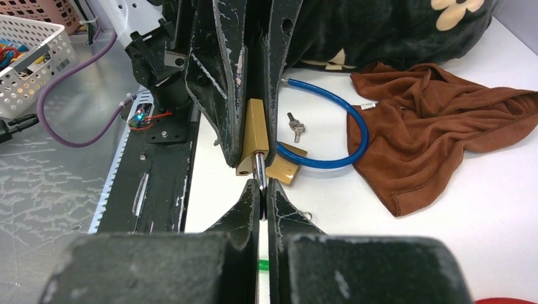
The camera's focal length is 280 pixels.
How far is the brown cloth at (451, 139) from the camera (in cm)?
42.8
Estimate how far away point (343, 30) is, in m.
0.496
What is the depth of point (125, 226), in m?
0.374
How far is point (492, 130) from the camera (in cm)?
43.0
